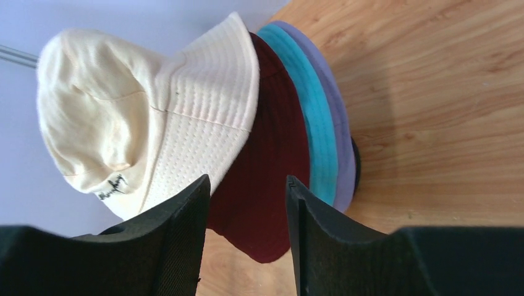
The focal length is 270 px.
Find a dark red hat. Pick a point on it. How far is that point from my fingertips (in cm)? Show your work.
Where the fingertips would meet: pixel (248, 181), depth ≈ 14.9 cm
Dark red hat: pixel (248, 219), depth ≈ 23.5 cm
Ahead = object depth − fingertip depth = 23.5 − 14.9 = 8.6 cm
Right of the fingertips ≈ -0.4 cm
Down from the fingertips ≈ 4.5 cm
Distance = √(ahead² + right² + down²) = √(8.6² + (-0.4)² + 4.5²) = 9.7 cm
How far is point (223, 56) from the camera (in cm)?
19.7
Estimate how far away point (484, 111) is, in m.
0.250
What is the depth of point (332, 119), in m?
0.211
